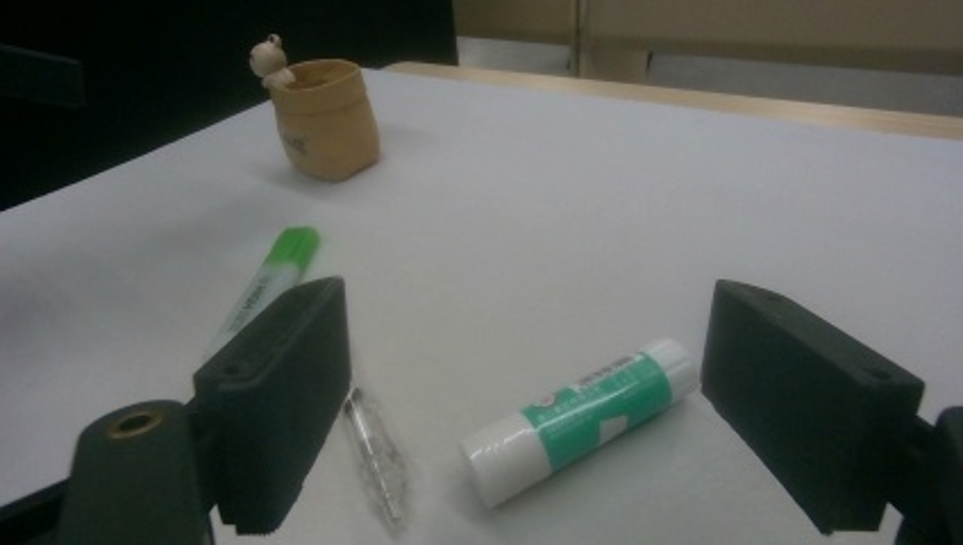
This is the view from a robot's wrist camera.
Operator: is the glue stick thinner than 1.7 inches across
Return a boolean.
Robot: true
Operator: Give me a length estimate for the glue stick. Use inches.
Robot: 3.7 inches
